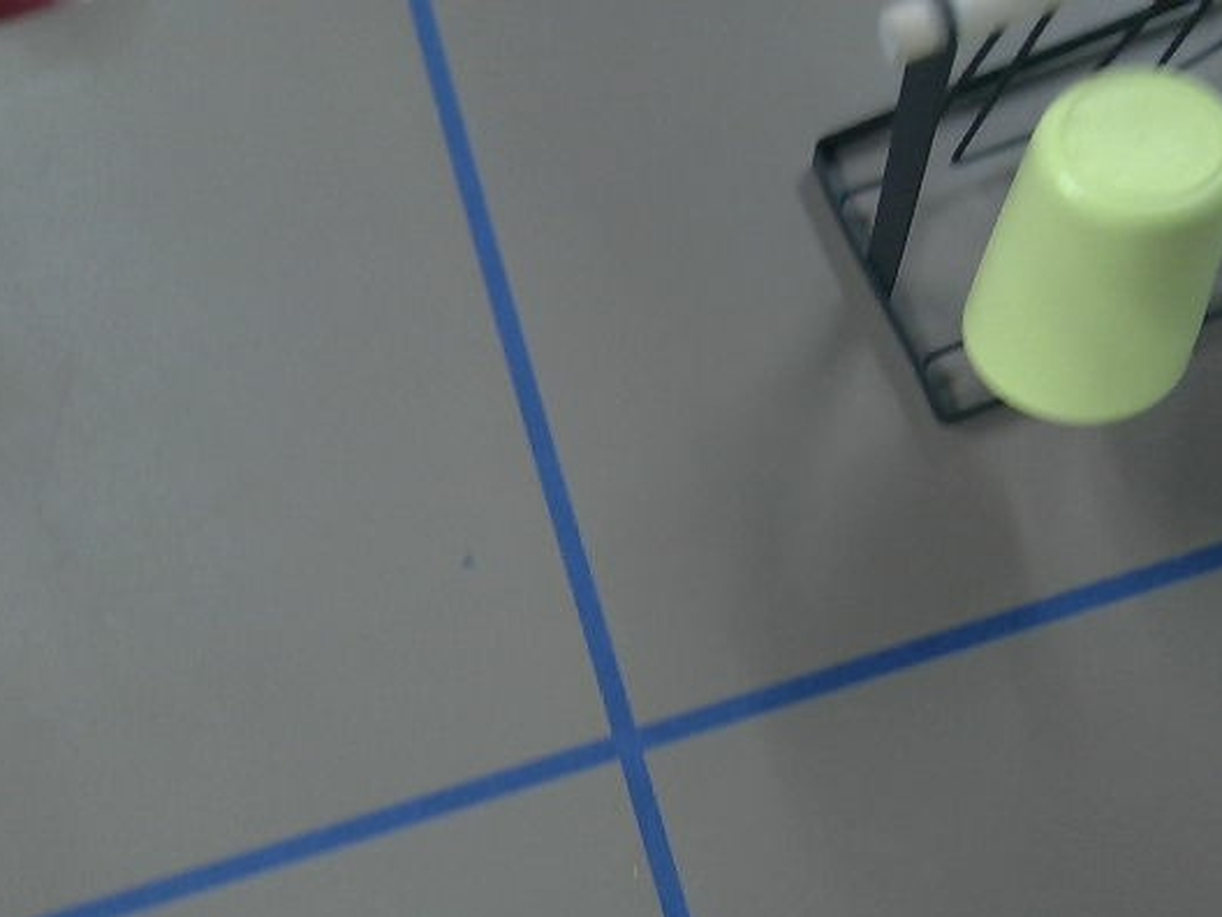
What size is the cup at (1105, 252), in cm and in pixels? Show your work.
True span: about 10.5 cm
Opposite edges: (1046, 417), (1172, 71)
Span in pixels = sqrt((1172 - 1046)^2 + (417 - 71)^2) = 368 px
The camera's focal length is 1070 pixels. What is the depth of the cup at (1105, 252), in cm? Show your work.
Distance = focal length * true span / span in pixels = 1070 * 10.5 / 368 = 30.5 cm
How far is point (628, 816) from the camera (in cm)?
44.0
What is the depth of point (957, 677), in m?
0.439
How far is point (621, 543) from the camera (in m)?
0.456
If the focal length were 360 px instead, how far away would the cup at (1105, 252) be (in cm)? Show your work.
Distance = focal length * true span / span in pixels = 360 * 10.5 / 368 = 10.3 cm
